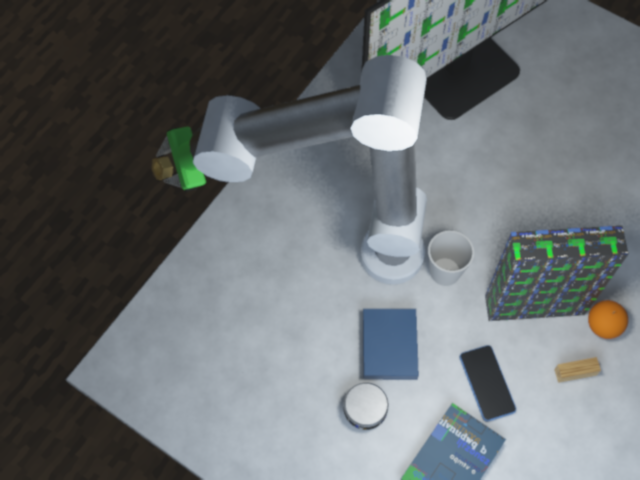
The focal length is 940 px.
Where along the depth axis is the box at [390, 344], counting from the camera? (in metres) 1.82 metres
Tell me the distance from the viewpoint to the block at [577, 369]. (in metres) 1.79 metres
How much extra distance from the camera does the spot at [552, 402] have compared with the spot at [243, 109]? (in metres) 0.27 metres
How far from the camera would you say the cup at [449, 257] is? (in metres) 1.91 metres
